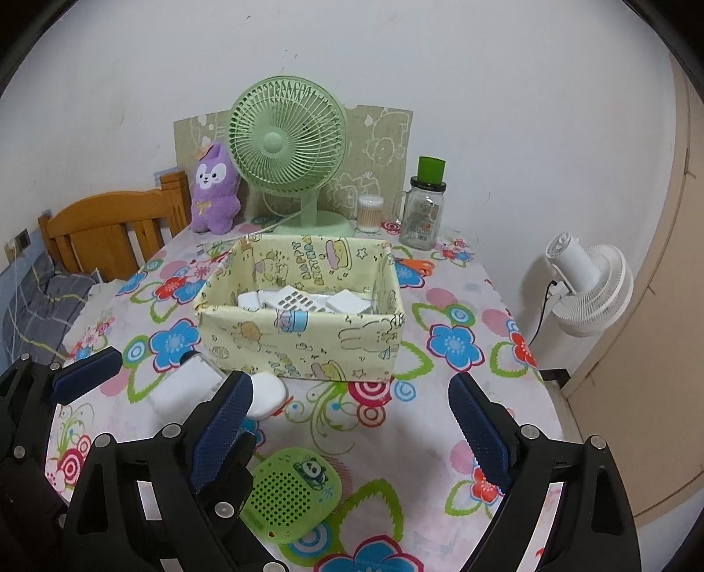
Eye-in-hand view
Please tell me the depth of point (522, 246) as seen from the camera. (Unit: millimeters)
about 667 millimeters
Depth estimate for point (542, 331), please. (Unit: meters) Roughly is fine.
about 0.90 meters
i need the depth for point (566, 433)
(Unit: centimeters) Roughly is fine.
about 88 centimeters
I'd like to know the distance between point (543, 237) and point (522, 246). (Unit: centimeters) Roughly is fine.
about 8 centimeters
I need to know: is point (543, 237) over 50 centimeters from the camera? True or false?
true
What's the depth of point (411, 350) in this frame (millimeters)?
about 327 millimeters
